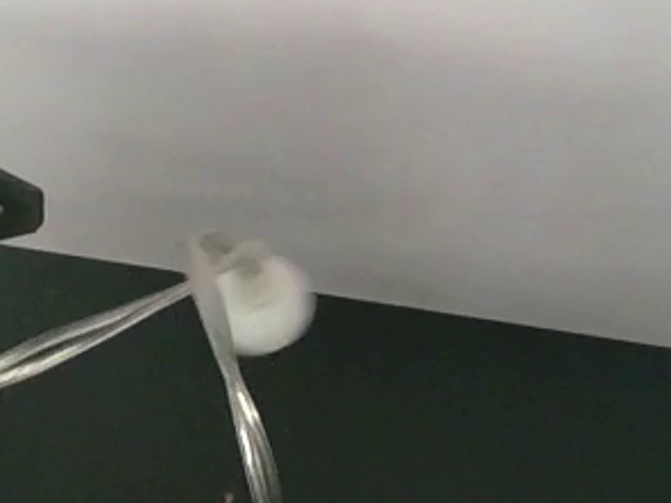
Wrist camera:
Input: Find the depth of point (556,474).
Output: 48.8 centimetres
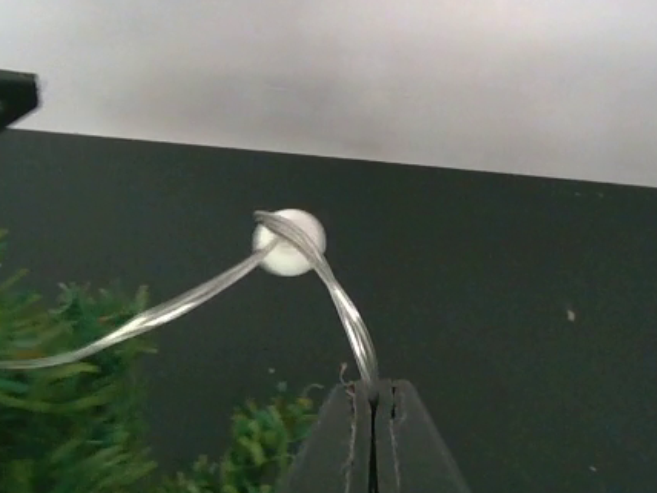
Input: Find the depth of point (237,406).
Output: 44.8 centimetres
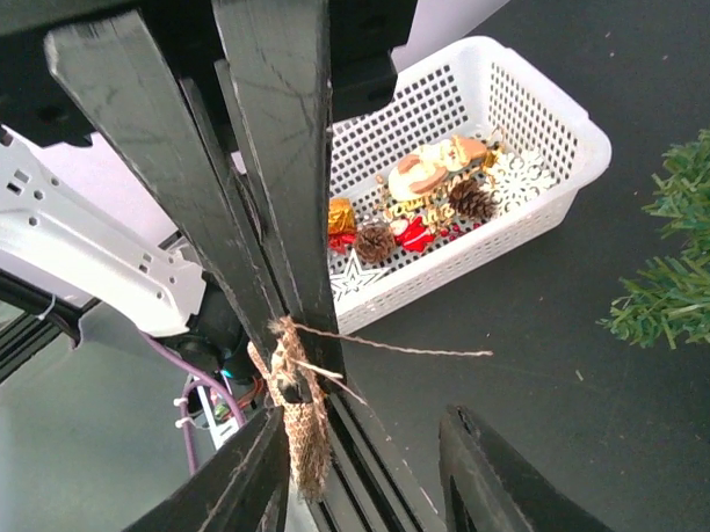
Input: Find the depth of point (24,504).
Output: 57.9 centimetres
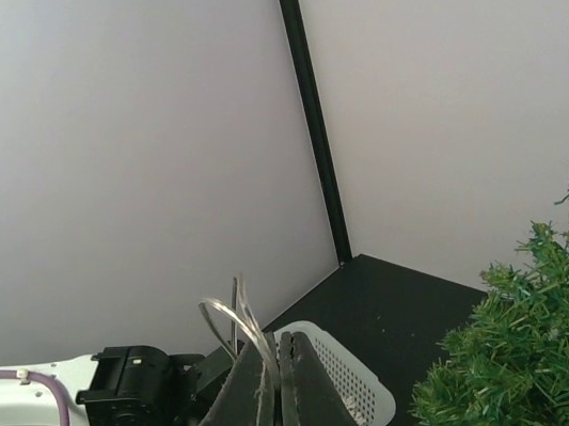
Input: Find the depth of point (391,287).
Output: 97.4 centimetres
